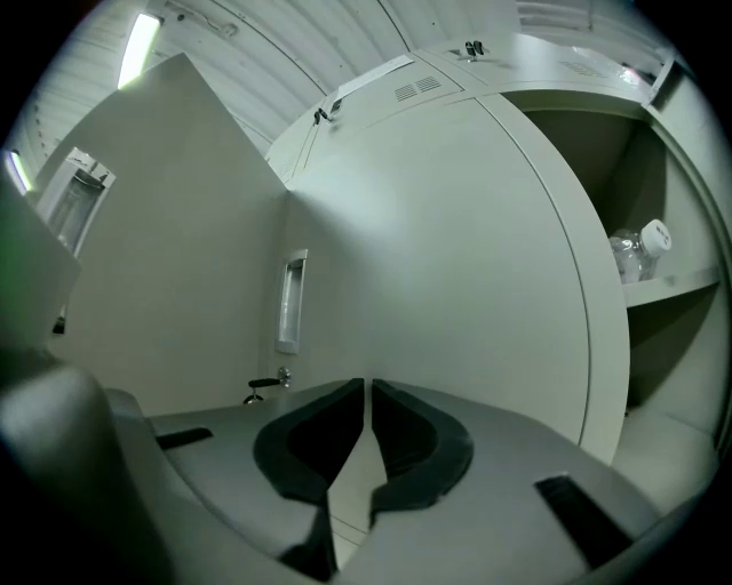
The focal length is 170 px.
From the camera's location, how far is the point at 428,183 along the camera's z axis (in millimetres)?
116

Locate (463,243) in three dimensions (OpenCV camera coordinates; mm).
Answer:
(57, -30, 96)

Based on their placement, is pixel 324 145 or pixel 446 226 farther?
pixel 324 145

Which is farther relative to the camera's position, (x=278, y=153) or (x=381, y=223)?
(x=278, y=153)

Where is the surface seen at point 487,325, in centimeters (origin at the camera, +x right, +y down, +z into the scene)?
(6.3, 1.7, 8.1)

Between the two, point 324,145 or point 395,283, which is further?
point 324,145

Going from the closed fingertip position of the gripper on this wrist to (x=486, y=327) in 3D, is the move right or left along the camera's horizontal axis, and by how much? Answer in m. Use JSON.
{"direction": "right", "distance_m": 0.069}

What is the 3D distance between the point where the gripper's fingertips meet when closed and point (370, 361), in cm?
1.1

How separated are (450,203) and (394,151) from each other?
95 millimetres

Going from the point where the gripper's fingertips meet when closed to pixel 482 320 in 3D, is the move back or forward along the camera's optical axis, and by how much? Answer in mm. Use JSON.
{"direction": "back", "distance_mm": 24}

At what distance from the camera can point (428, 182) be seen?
4.59 inches

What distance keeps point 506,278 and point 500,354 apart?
0.041 m

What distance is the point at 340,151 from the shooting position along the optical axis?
196 millimetres

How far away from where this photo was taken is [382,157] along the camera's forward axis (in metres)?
0.149

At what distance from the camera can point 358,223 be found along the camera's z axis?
0.142 m

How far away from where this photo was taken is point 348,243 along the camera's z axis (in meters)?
0.142

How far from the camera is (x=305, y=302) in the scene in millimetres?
152

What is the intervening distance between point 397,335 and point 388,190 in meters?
0.118

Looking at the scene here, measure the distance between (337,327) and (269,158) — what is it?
62.0cm

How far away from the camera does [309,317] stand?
14.7cm

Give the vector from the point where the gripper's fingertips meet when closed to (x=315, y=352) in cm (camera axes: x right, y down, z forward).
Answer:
(-3.8, -0.4, 2.8)

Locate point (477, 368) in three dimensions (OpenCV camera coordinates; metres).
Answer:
(0.057, 0.040, 0.078)

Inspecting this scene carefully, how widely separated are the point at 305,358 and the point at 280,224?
0.602 feet

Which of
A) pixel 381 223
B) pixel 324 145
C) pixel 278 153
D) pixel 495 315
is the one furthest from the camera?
pixel 278 153

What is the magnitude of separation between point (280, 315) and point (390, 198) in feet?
0.481

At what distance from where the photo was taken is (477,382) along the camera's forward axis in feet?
0.251

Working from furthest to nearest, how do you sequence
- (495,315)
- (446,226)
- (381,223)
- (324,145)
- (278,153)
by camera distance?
(278,153)
(324,145)
(381,223)
(446,226)
(495,315)
